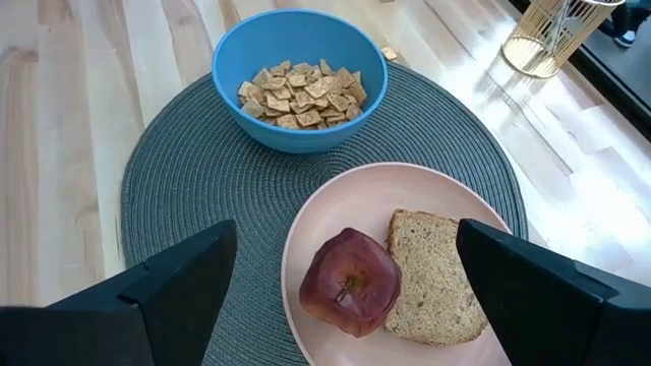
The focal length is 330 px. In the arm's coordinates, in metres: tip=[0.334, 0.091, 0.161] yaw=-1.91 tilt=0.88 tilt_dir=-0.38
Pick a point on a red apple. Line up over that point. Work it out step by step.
Red apple: pixel (349, 282)
Spot straight below the gripper: (336, 294)
Gap right in the image ≈ 0.008 m
Gap up in the image ≈ 0.008 m
Image right, in the arm's axes = (cos(yaw), sin(yaw)) = (cos(-1.91), sin(-1.91)) = (-0.333, -0.943)
Image up, in the arm's axes = (-sin(yaw), cos(yaw)) = (0.943, -0.333)
Move = gap right · image right + gap up · image up = 0.008 · (-0.333, -0.943) + 0.008 · (0.943, -0.333) = (0.005, -0.010) m
Target = tip + move = (0.334, 0.091) + (0.005, -0.010) = (0.339, 0.081) m
Distance to move = √(0.005² + (-0.010)²) = 0.011 m
Already lined up (within 0.02 m)? 0.011 < 0.02, so yes
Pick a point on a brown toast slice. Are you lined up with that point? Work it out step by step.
Brown toast slice: pixel (435, 277)
Spot straight below the gripper: (336, 294)
Gap right in the image ≈ 0.082 m
Gap up in the image ≈ 0.026 m
Image right, in the arm's axes = (cos(yaw), sin(yaw)) = (cos(-1.91), sin(-1.91)) = (-0.333, -0.943)
Image up, in the arm's axes = (-sin(yaw), cos(yaw)) = (0.943, -0.333)
Move = gap right · image right + gap up · image up = 0.082 · (-0.333, -0.943) + 0.026 · (0.943, -0.333) = (-0.003, -0.086) m
Target = tip + move = (0.334, 0.091) + (-0.003, -0.086) = (0.331, 0.005) m
Distance to move = √((-0.003)² + (-0.086)²) = 0.086 m
Lined up (within 0.02 m)? 0.086 ≥ 0.02, so no
